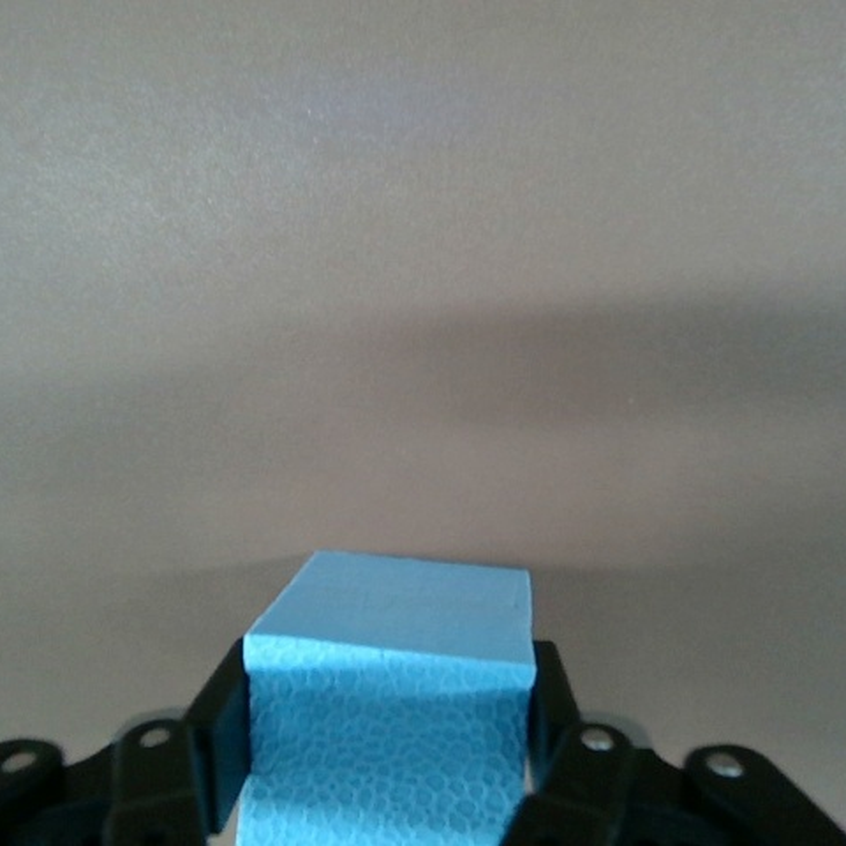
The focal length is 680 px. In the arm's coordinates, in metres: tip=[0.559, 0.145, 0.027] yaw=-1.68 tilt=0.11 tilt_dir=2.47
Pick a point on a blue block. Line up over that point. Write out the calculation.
Blue block: at (388, 723)
Going straight down, the gripper lands at: (400, 674)
Gap right in the image ≈ 0.001 m
Gap up in the image ≈ 0.005 m (measured parallel to the ground, though from here the point appears below the landing spot)
Image right, in the arm's axes = (cos(yaw), sin(yaw)) = (cos(-1.68), sin(-1.68)) = (-0.109, -0.994)
Image up, in the arm's axes = (-sin(yaw), cos(yaw)) = (0.994, -0.109)
Move = gap right · image right + gap up · image up = 0.001 · (-0.109, -0.994) + 0.005 · (0.994, -0.109) = (0.005, -0.002) m
New position = tip + move = (0.559, 0.145) + (0.005, -0.002) = (0.564, 0.143) m
Length of the move = √(0.005² + (-0.002)²) = 0.005 m
Lined up to begin with (within 0.02 m)? 0.005 < 0.02, so yes
